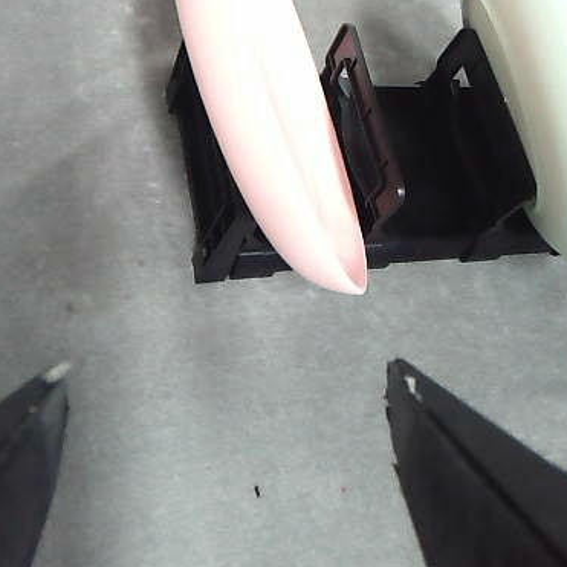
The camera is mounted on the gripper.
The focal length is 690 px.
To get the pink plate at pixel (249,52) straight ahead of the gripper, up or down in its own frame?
Up.
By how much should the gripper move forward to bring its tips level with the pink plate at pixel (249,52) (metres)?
0.133m.
